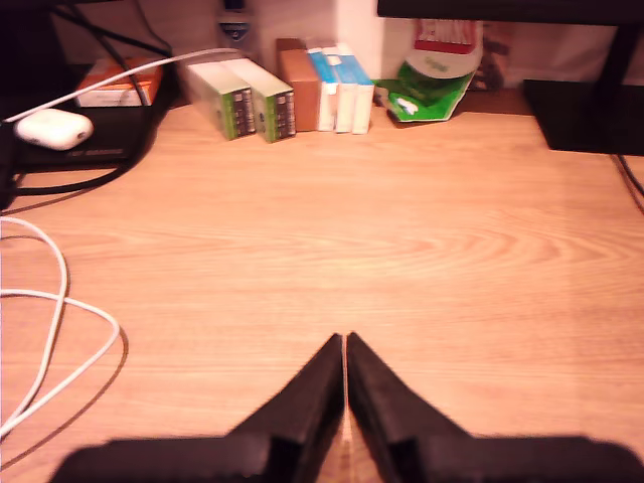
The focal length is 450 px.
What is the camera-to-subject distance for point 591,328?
0.917 ft

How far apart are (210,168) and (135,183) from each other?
6.7 cm

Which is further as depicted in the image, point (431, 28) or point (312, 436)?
point (431, 28)

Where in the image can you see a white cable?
(60, 332)

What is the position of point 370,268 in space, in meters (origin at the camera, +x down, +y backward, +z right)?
(0.012, -0.324, 0.027)

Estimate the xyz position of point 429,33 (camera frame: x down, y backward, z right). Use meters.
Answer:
(-0.255, -0.537, 0.112)

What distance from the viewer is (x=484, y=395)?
0.244m

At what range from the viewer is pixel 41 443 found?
0.224 metres

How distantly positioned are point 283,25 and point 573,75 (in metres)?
0.371

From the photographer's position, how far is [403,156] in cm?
45.3

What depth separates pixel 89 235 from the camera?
350 mm

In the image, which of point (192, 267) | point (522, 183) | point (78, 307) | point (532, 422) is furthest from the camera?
point (522, 183)

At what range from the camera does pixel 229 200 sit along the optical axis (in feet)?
1.277

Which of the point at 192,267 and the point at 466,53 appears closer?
the point at 192,267

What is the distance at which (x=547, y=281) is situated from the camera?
12.30 inches

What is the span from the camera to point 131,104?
1.616 feet

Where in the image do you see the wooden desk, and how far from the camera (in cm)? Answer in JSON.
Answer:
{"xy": [353, 242], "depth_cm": 34.7}

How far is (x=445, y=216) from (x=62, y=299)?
0.930 ft

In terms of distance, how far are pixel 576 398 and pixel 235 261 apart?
228 millimetres

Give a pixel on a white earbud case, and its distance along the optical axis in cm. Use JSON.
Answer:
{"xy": [52, 129], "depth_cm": 42.3}
